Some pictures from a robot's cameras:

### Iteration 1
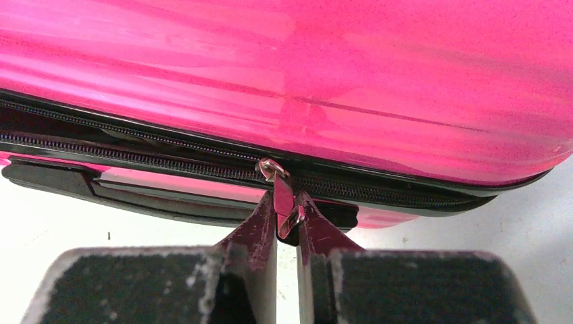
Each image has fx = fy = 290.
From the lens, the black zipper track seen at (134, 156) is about 14 centimeters away.
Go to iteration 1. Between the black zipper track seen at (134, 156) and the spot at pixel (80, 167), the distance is 5 centimeters.

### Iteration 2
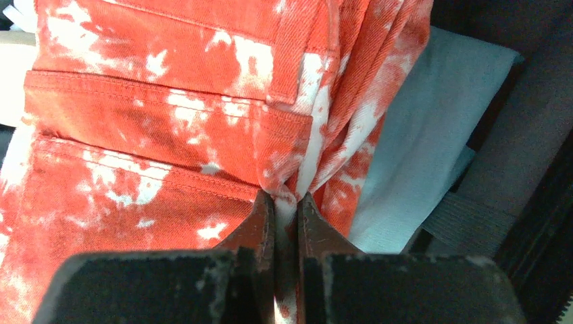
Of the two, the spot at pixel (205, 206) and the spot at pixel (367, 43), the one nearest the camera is the spot at pixel (367, 43).
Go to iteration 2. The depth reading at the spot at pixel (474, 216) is 12 centimeters.
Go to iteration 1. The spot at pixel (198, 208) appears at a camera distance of 17 centimeters.

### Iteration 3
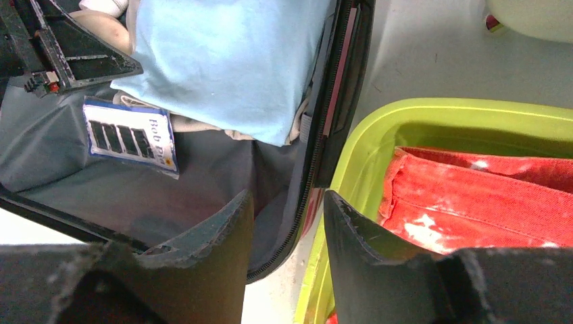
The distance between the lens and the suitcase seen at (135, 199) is 33 centimeters.
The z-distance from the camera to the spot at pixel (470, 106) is 22 centimeters.
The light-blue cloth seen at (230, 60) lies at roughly 31 centimeters from the camera.

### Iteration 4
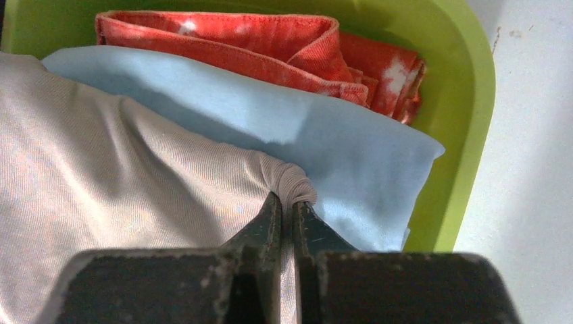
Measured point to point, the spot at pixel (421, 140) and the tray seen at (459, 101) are 4 centimeters apart.
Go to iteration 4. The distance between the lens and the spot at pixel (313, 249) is 8 centimeters.
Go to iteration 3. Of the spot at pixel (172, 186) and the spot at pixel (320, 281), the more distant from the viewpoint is the spot at pixel (172, 186).
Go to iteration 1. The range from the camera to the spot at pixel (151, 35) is 10 centimeters.
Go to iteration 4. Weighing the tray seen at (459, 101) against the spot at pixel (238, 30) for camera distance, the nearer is the tray seen at (459, 101).
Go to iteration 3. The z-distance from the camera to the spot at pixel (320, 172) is 25 centimeters.
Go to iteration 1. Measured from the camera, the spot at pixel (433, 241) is 28 centimeters away.
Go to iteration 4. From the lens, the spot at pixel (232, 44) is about 17 centimeters away.
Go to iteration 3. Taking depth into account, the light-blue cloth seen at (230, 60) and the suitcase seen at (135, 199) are 19 centimeters apart.
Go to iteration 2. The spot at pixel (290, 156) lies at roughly 12 centimeters from the camera.
